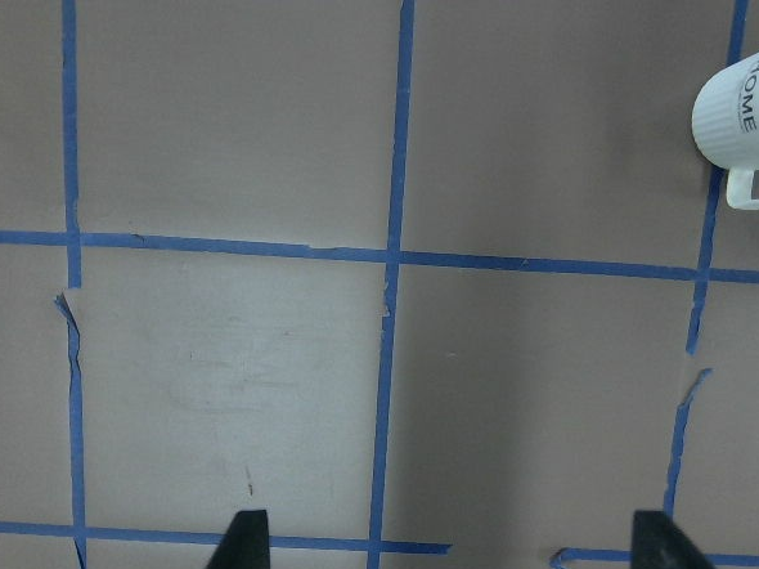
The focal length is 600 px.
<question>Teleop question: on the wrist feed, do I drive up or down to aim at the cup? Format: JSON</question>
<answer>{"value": "up"}</answer>
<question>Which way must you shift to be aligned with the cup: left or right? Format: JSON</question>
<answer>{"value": "right"}</answer>
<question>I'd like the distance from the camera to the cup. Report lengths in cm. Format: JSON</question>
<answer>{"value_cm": 37.2}</answer>
